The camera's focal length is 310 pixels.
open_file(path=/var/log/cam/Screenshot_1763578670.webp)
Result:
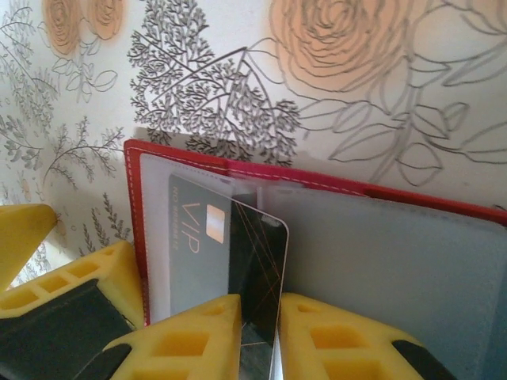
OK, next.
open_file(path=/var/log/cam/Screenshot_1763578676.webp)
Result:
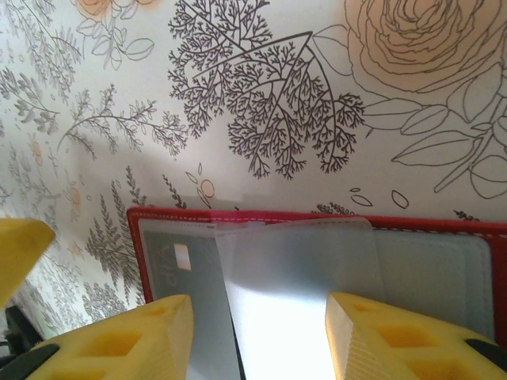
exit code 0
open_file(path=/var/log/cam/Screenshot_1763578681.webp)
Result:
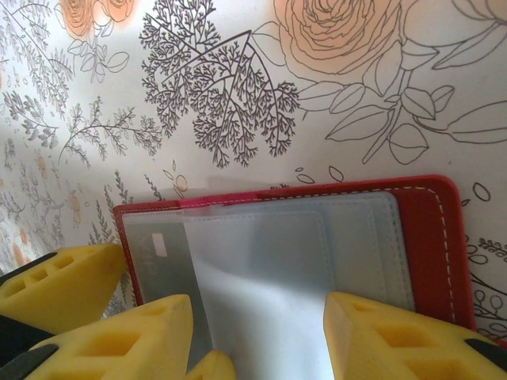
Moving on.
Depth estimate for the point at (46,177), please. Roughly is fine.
10 inches
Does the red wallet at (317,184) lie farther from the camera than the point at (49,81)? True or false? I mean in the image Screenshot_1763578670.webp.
False
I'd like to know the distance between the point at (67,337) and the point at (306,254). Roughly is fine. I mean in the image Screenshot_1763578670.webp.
3 inches
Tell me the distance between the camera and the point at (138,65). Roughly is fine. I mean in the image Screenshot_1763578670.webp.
5 inches
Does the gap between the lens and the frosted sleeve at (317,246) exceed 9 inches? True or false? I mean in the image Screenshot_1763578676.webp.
False
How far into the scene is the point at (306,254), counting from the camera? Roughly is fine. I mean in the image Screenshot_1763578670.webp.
4 inches
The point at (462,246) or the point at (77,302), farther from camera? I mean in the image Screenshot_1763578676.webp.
The point at (77,302)
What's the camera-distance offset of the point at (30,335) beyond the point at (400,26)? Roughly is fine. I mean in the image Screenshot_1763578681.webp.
3 inches
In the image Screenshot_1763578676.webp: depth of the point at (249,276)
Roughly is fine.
4 inches
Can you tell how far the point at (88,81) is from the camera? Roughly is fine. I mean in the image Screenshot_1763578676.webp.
6 inches
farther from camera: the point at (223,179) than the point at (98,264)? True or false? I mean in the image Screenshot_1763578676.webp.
False
